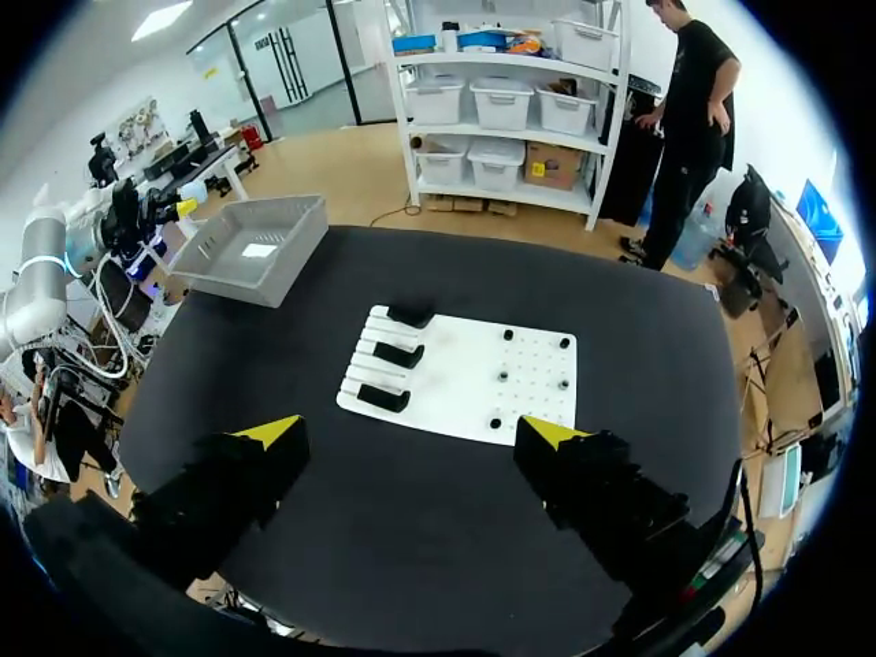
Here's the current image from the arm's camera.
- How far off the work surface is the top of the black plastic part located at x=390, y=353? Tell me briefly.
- It reaches 3.1cm.
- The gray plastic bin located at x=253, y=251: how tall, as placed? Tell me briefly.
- I'd say 7.9cm.
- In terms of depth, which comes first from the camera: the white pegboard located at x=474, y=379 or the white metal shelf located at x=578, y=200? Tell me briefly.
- Closer: the white pegboard
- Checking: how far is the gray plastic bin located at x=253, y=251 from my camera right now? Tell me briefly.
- Close to 56.8cm.
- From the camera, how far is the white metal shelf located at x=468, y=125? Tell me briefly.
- The camera is 121.4cm from the white metal shelf located at x=468, y=125.
